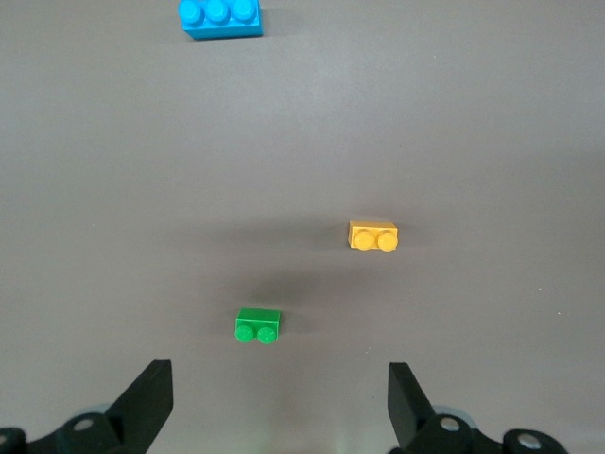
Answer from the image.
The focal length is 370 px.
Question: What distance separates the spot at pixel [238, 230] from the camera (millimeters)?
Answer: 535 mm

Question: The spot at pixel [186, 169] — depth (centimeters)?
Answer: 51.4 cm

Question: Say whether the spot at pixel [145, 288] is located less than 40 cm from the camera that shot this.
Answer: no

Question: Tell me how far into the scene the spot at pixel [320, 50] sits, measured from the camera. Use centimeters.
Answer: 47.8 cm

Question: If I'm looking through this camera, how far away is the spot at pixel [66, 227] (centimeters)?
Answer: 53.4 cm

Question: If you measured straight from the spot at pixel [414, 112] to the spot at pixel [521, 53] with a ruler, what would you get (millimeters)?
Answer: 156 mm

